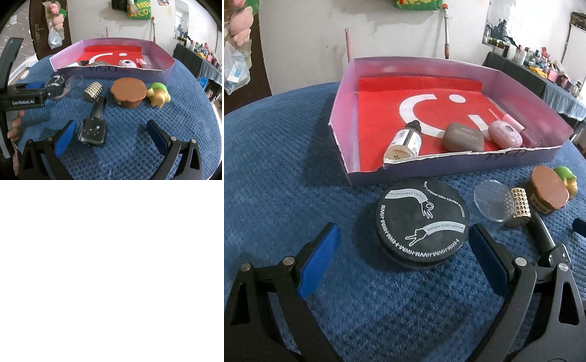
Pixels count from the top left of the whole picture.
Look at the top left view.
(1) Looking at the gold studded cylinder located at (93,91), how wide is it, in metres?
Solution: That'd be about 0.024 metres.
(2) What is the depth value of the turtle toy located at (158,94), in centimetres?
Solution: The turtle toy located at (158,94) sits about 12.3 centimetres away.
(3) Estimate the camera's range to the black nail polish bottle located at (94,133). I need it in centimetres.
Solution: 9.4 centimetres.
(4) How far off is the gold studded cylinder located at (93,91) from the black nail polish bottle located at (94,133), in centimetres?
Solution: Roughly 7.1 centimetres.
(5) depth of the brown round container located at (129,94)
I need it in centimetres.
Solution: Approximately 13.0 centimetres.
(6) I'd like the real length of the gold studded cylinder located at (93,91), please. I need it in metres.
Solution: Probably 0.038 metres.
